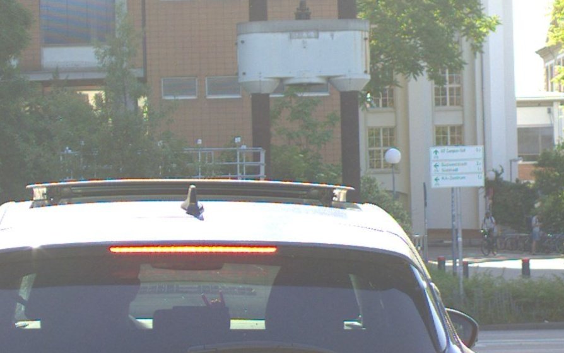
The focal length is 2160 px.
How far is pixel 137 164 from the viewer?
135ft

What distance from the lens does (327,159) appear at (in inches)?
2662

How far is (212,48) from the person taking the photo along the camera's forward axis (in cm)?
7965

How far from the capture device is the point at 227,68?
7968 centimetres

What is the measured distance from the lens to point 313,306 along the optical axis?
5.03 metres

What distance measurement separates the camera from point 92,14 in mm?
79783

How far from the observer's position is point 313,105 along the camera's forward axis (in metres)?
67.3

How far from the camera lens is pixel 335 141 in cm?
6654
